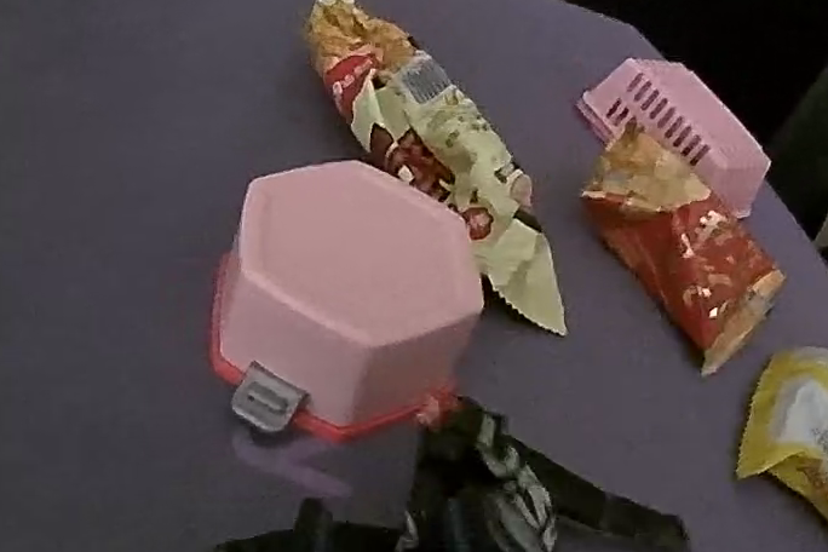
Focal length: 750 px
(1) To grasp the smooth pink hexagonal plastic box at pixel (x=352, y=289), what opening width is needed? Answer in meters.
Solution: Approximately 0.058 meters.
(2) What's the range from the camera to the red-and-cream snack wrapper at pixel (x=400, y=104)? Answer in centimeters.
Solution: Approximately 22.5 centimeters.
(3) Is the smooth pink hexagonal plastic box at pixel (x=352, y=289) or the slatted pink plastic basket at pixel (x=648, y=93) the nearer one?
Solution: The smooth pink hexagonal plastic box.
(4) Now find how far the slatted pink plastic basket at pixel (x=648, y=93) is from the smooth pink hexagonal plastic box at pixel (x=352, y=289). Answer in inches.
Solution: Approximately 8.0 inches.
